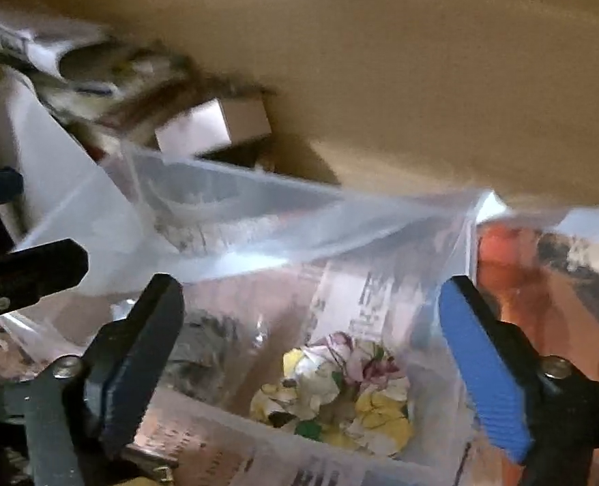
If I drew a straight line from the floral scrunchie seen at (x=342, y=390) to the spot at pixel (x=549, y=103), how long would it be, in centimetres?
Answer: The distance is about 24.0 centimetres.
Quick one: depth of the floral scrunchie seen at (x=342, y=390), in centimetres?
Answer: About 22.5 centimetres.
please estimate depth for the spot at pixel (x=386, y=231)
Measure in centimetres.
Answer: Approximately 29.5 centimetres.
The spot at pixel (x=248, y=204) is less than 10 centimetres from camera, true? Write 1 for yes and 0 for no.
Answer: 0
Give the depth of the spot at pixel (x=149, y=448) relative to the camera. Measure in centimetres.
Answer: Somewhere near 20.8 centimetres.
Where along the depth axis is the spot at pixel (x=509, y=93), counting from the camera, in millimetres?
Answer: It's 262 millimetres away.
